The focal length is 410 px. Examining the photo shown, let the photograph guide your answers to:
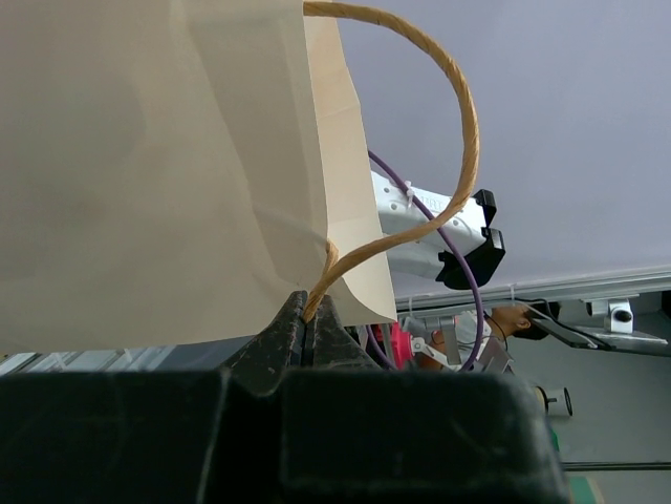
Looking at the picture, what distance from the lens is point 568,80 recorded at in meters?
0.696

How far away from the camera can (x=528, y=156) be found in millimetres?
759

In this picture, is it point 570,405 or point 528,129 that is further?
point 570,405

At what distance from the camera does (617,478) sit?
2.486 m

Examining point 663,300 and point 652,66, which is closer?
point 652,66

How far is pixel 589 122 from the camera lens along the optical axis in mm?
714

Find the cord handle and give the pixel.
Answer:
[470,138]

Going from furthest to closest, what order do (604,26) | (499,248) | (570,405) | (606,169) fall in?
(570,405)
(606,169)
(604,26)
(499,248)

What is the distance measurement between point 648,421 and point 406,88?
10.400 ft

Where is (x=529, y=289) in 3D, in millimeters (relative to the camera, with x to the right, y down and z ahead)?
(413, 68, 836)

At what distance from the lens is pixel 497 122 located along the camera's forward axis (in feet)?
2.449

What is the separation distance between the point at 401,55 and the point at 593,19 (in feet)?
1.013

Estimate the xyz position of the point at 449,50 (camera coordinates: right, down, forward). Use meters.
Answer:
(0.214, -0.360, 0.717)

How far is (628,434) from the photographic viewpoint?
8.848 ft

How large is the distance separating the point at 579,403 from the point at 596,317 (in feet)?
8.789

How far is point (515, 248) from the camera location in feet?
2.739

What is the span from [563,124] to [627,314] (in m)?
0.384

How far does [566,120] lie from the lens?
2.365 ft
